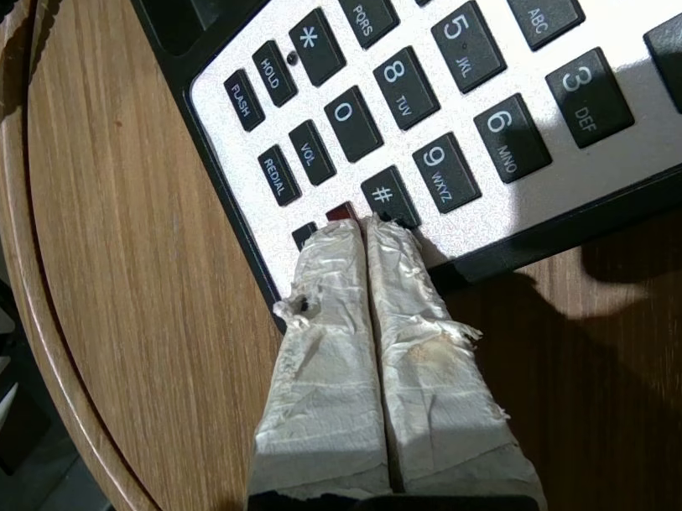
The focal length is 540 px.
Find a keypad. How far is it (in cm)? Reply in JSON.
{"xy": [400, 75], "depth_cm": 11.4}
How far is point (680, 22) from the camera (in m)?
0.086
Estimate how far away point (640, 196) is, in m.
0.096
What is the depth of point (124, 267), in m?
0.222
